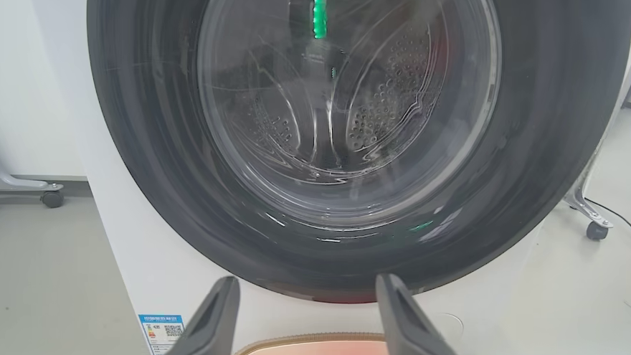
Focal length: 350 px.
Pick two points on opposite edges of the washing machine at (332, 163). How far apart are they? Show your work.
True size ≈ 50.8 cm
Edge pixels: (84, 163), (585, 163)
Size in the image = 585 - 84 = 501 px
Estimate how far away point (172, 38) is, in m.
0.321
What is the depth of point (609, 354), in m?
0.647
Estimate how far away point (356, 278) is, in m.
0.420
